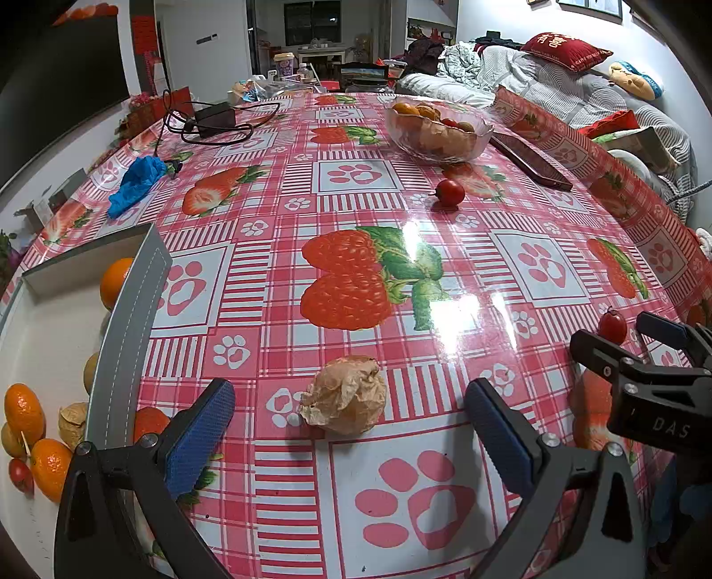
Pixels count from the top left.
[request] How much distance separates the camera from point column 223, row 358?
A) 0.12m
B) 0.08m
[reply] A
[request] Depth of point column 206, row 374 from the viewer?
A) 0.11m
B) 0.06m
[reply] A
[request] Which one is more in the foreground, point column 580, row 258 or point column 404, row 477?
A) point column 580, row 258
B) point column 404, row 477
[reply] B
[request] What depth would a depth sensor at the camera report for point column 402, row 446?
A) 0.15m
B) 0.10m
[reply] B
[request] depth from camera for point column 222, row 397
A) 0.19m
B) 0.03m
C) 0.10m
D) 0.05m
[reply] C
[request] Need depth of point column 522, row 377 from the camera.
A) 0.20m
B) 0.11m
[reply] B
